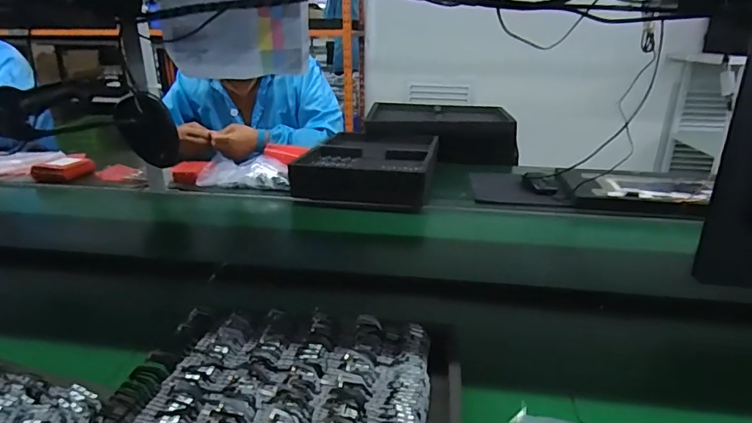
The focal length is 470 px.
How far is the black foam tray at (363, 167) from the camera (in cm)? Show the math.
Endpoints: (287, 167), (433, 173)
Real span ~ 36.4 cm
Span in pixels = sqrt((433 - 287)**2 + (173 - 167)**2) = 146 px
Depth = focal length * real span / span in pixels = 470 * 36.4 / 146 = 117.2 cm
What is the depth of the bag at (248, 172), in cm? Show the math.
Endpoints: (197, 176), (288, 180)
Real span ~ 21.5 cm
Span in pixels = sqrt((288 - 197)**2 + (180 - 176)**2) = 91 px
Depth = focal length * real span / span in pixels = 470 * 21.5 / 91 = 111.0 cm
